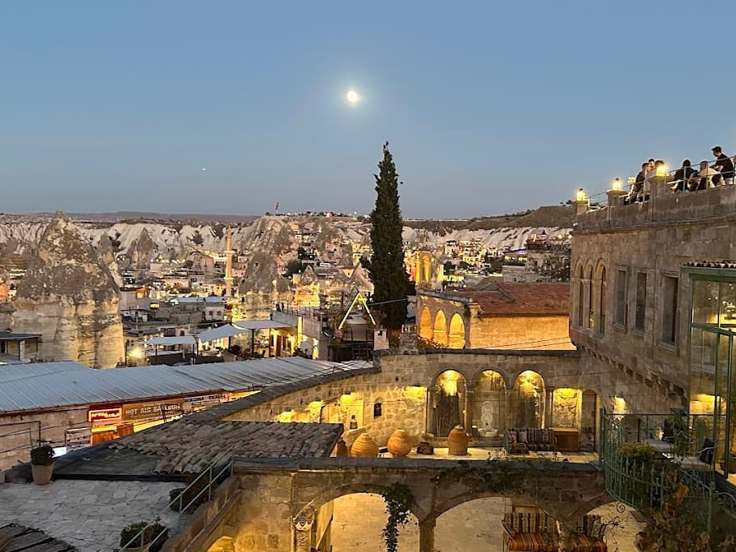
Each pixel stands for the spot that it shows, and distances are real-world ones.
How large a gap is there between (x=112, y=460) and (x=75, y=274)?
76.2 ft

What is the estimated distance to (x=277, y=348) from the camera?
48645mm

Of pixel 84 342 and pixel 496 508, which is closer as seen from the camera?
pixel 496 508

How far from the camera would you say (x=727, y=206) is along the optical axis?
13.4m

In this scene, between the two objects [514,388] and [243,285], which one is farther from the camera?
[243,285]

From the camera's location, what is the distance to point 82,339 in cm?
3570

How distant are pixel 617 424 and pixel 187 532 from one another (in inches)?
293

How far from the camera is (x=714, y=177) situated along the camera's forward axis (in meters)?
14.7

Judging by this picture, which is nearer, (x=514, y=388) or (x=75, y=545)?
(x=75, y=545)

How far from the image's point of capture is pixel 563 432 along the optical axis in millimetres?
22683

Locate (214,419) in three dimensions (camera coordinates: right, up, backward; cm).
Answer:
(-373, -354, -1726)

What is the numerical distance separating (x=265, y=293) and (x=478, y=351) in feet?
105

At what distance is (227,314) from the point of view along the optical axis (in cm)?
6299

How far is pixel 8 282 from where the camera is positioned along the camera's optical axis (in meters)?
63.0

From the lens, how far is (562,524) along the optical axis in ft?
44.8

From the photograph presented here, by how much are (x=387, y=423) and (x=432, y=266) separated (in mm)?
25491

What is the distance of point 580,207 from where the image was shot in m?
23.5

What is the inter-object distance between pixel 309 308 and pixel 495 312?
22.8m

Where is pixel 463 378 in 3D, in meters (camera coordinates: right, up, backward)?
(3.64, -3.89, -25.54)

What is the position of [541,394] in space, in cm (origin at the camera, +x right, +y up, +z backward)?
(664, -452, -2549)

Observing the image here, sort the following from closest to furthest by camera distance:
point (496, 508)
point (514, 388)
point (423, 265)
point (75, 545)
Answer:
1. point (75, 545)
2. point (496, 508)
3. point (514, 388)
4. point (423, 265)

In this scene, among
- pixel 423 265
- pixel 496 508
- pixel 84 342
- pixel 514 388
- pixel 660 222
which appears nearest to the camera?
pixel 660 222

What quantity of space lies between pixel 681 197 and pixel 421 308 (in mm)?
23154
